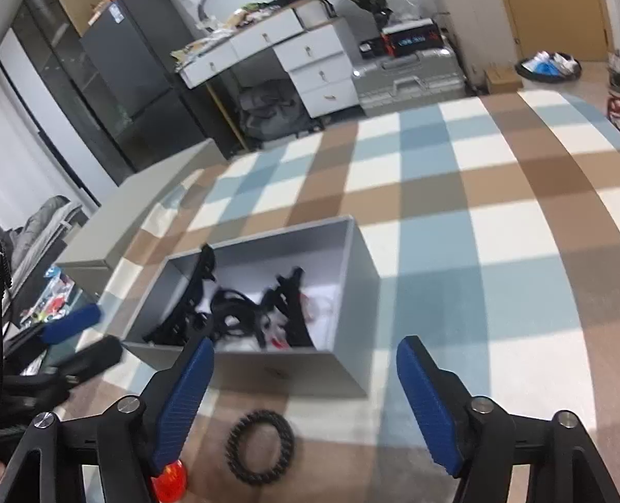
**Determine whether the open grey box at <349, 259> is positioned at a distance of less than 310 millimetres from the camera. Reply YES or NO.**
YES.

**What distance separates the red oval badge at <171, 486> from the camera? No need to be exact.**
About 168 millimetres.

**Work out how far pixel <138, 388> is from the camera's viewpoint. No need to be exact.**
About 265 millimetres.

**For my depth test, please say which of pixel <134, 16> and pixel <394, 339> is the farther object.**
Pixel <134, 16>.

